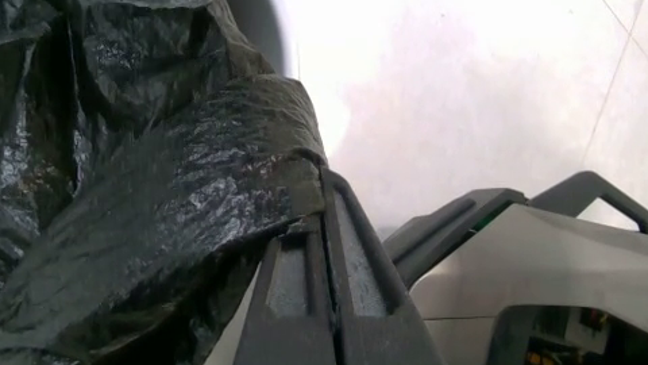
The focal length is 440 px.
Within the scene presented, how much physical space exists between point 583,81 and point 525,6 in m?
0.168

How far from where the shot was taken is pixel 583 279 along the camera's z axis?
378 millimetres

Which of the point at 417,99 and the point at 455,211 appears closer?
the point at 455,211

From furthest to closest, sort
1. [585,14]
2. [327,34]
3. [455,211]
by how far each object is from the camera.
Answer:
[585,14] > [327,34] > [455,211]

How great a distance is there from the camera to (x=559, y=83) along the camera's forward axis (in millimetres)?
742

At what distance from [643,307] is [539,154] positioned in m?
0.334

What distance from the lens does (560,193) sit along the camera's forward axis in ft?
1.354

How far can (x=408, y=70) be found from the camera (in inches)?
23.69

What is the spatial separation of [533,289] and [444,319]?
89 mm

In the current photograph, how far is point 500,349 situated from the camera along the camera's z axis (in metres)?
0.330

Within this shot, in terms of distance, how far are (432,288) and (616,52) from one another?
73.4 cm

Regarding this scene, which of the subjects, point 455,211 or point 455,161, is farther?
point 455,161

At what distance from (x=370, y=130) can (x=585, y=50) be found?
17.50 inches

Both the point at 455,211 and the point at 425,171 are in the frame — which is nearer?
the point at 455,211

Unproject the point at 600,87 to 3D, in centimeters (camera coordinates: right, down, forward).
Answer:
(45.8, -15.8, 79.2)

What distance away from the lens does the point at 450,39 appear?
2.086 ft

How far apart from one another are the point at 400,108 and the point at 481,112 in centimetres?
13.9

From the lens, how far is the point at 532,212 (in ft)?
1.213

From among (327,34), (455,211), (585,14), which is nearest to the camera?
(455,211)

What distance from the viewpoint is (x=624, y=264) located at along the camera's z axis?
1.360ft

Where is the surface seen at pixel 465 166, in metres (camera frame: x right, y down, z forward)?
(0.194, -0.021, 0.640)

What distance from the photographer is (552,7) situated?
73.8 centimetres

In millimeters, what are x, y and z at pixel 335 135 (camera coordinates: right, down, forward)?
(12, -57, 550)
